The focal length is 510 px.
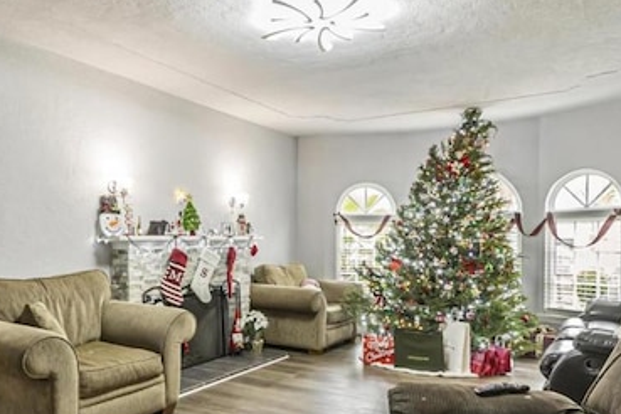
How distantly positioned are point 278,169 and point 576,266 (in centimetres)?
355

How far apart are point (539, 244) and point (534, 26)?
9.99 ft

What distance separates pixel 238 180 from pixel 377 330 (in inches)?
88.6

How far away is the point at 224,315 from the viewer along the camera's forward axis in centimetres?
496

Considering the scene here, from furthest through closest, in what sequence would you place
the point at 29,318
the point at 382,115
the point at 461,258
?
the point at 382,115, the point at 461,258, the point at 29,318

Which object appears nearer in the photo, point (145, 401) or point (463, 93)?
point (145, 401)

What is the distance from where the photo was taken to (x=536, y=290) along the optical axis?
18.7 ft

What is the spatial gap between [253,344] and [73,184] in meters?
2.42

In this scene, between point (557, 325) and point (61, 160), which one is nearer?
point (61, 160)

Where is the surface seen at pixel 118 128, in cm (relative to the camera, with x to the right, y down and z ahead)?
(-161, -65, 418)

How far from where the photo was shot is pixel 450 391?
162cm

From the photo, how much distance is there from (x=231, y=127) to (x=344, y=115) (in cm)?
125

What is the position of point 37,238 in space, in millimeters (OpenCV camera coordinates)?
(-1948, 223, 3482)

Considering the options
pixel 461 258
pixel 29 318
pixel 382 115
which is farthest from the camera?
pixel 382 115

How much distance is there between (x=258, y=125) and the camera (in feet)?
20.1

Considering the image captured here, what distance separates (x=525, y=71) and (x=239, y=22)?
240 cm

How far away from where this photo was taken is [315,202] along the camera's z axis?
22.6 feet

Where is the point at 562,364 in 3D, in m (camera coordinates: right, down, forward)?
(1.31, 0.83, 2.74)

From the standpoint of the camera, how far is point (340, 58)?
386cm

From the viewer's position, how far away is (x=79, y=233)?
12.5 ft

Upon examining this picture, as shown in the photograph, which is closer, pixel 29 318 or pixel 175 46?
pixel 29 318

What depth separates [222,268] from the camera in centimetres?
500

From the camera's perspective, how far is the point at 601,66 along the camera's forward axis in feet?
13.6
